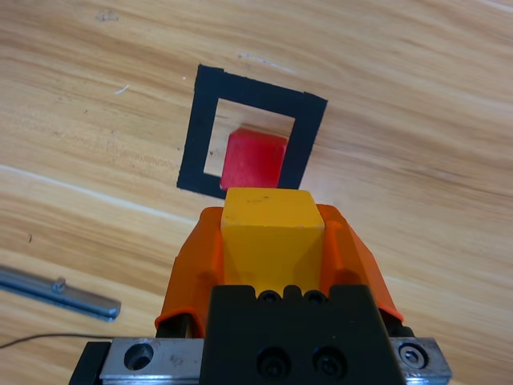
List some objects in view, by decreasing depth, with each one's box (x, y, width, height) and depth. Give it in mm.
1. black square frame: [176, 65, 151, 134]; 245 mm
2. red block: [220, 128, 68, 61]; 217 mm

